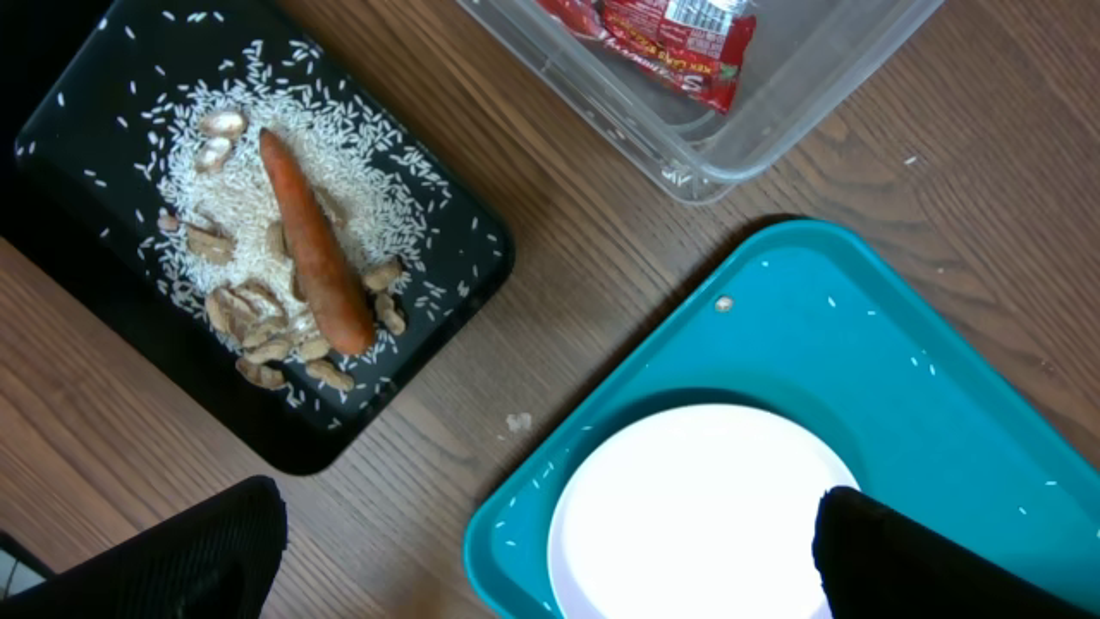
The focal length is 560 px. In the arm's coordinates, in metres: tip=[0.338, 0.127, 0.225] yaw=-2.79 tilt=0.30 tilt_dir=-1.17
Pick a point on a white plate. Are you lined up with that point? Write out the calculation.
White plate: pixel (684, 514)
Spot straight below the gripper: (557, 308)
Error right in the image ~ 0.077 m
Error up in the image ~ -0.123 m
Image right, in the arm's axes = (cos(yaw), sin(yaw)) = (cos(-2.79), sin(-2.79)) = (-0.939, -0.344)
Image up, in the arm's axes = (-sin(yaw), cos(yaw)) = (0.344, -0.939)
Move = error right * image right + error up * image up = 0.077 * (-0.939, -0.344) + (-0.123) * (0.344, -0.939) = (-0.115, 0.089) m
New position = tip + move = (0.338, 0.127) + (-0.115, 0.089) = (0.223, 0.216) m
Distance to move = sqrt((-0.115)**2 + 0.089**2) = 0.145 m
Lined up (within 0.02 m)? 0.145 >= 0.02, so no
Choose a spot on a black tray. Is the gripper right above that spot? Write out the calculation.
Black tray: pixel (62, 208)
Spot straight below the gripper: (557, 308)
Error right in the image ~ -0.290 m
Error up in the image ~ 0.055 m
Image right, in the arm's axes = (cos(yaw), sin(yaw)) = (cos(-2.79), sin(-2.79)) = (-0.939, -0.344)
Image up, in the arm's axes = (-sin(yaw), cos(yaw)) = (0.344, -0.939)
Move = error right * image right + error up * image up = -0.290 * (-0.939, -0.344) + 0.055 * (0.344, -0.939) = (0.291, 0.048) m
New position = tip + move = (0.338, 0.127) + (0.291, 0.048) = (0.629, 0.175) m
Distance to move = sqrt(0.291**2 + 0.048**2) = 0.295 m
Lined up (within 0.02 m)? 0.295 >= 0.02, so no
